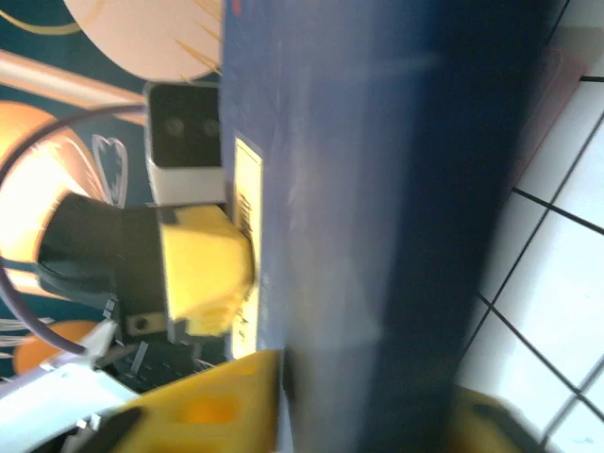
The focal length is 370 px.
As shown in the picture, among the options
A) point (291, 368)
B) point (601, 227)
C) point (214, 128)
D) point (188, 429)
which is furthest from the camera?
point (601, 227)

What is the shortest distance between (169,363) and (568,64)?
39.8cm

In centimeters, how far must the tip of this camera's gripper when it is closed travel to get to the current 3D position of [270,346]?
1.7

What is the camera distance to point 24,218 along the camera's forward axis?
578mm

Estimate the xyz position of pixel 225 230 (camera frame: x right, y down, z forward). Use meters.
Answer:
(-0.026, 0.000, 0.128)

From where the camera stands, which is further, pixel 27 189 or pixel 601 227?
pixel 27 189

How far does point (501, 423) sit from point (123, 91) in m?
0.611

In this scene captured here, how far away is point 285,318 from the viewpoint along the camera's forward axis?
0.294 ft

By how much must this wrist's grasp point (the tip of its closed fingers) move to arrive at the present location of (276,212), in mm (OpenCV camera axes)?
(-9, -39, 3)

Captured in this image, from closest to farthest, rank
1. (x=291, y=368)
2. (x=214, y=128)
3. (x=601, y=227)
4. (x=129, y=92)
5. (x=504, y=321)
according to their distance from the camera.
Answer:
(x=291, y=368) → (x=214, y=128) → (x=601, y=227) → (x=504, y=321) → (x=129, y=92)

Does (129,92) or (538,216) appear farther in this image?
(129,92)

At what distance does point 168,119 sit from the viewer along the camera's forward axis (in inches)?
7.12

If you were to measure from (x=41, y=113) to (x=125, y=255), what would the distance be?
0.500m

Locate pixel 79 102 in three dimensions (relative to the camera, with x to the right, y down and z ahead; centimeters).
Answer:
(-32.2, -18.6, 53.5)

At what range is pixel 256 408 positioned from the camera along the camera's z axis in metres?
0.065

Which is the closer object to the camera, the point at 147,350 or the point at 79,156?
the point at 147,350

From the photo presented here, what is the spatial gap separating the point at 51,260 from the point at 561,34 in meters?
0.443

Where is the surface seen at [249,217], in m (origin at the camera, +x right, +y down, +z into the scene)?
(-0.017, -0.004, 0.121)

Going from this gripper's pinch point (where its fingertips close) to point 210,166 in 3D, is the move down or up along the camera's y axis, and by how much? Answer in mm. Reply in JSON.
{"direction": "up", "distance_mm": 68}

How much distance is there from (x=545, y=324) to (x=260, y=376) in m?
0.287

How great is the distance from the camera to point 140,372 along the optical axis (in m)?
0.282

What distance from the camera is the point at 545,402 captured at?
0.875ft

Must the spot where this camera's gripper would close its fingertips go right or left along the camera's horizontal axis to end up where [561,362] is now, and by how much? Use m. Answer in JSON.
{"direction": "right", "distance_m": 0.183}

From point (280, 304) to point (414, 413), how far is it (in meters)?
0.042

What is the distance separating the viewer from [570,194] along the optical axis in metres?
0.286

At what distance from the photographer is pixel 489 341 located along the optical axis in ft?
1.075

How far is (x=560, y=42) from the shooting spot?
0.328 m
